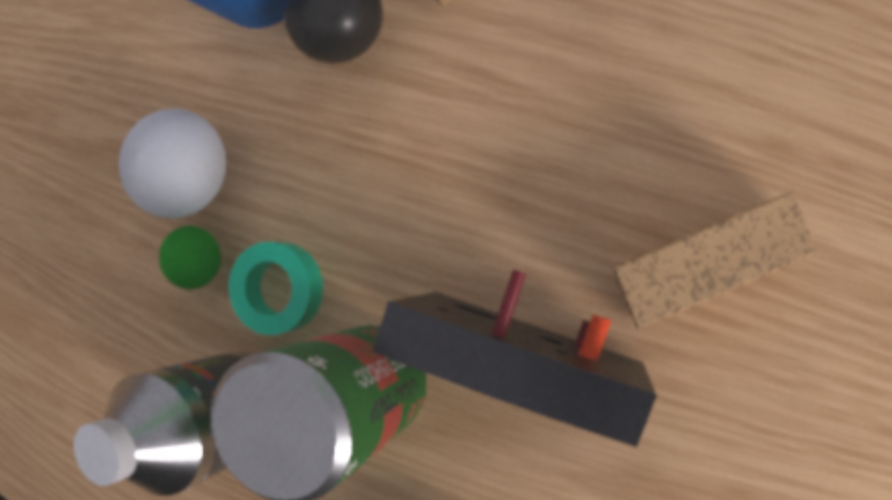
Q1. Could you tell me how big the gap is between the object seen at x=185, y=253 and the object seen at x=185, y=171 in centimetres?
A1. 0.6 cm

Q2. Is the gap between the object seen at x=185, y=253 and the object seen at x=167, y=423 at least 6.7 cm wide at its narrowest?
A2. no

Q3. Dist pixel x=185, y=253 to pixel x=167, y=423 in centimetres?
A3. 11.2 cm

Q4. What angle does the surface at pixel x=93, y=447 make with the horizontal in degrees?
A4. 0 degrees

